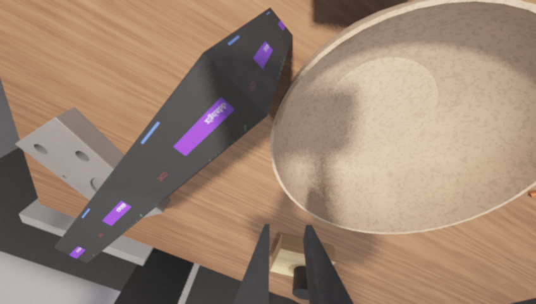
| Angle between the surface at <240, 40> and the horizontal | 90 degrees |
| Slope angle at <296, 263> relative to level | 1 degree |
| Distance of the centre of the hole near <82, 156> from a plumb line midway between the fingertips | 9 inches |
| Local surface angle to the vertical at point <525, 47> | 19 degrees |
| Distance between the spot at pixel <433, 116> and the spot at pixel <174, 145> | 7 inches |
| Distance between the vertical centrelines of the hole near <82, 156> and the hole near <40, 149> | 2 inches |
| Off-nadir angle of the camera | 39 degrees |
